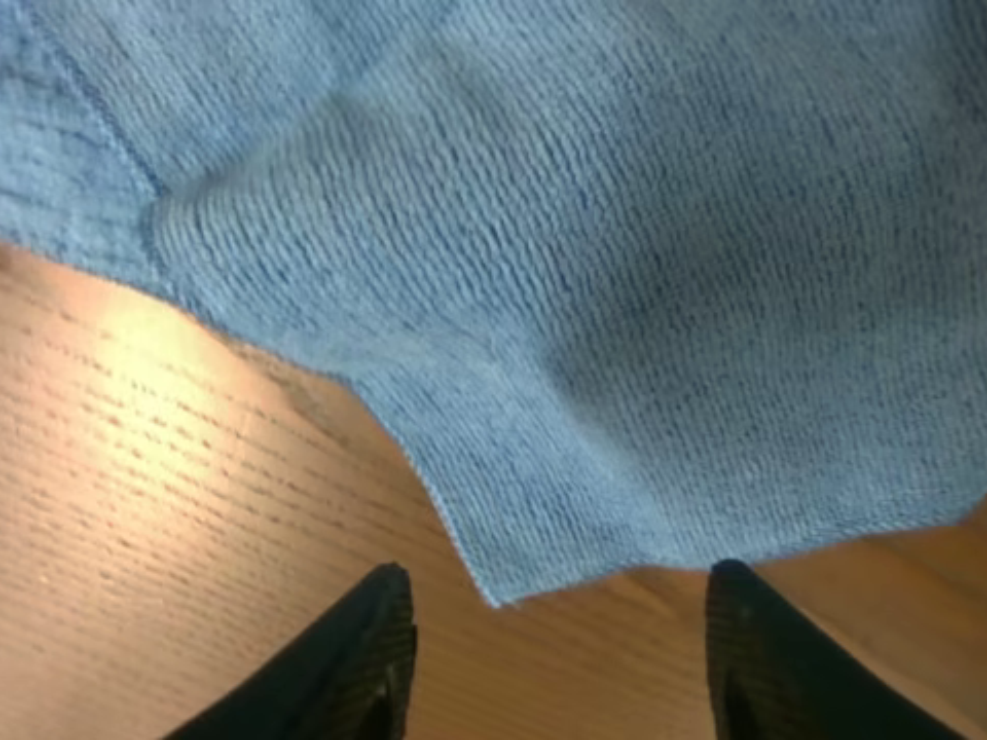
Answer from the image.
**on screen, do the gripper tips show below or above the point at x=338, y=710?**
In the photo, the gripper tips are above the point at x=338, y=710.

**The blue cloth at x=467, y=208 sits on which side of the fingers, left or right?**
Left, I think.

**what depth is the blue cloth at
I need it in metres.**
Close to 0.120 m.

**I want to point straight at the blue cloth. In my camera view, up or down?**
Up, in its own frame.

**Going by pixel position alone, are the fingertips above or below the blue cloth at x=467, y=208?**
In the image, the fingertips are below the blue cloth at x=467, y=208.

